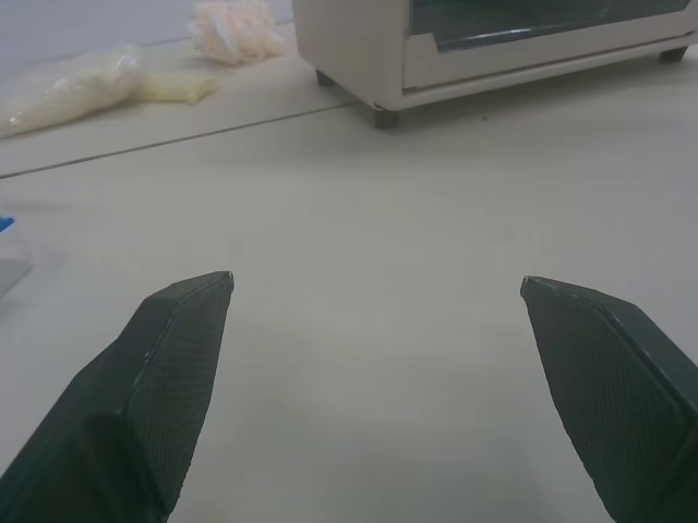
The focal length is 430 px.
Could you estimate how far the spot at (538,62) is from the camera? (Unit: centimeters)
26.8cm

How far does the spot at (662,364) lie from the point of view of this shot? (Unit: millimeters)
61mm

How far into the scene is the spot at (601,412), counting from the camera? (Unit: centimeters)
7.0cm

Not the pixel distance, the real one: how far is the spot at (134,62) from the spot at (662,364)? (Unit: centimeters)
41.2cm

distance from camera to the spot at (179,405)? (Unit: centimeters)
7.0cm

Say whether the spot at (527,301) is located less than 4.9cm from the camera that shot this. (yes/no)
no

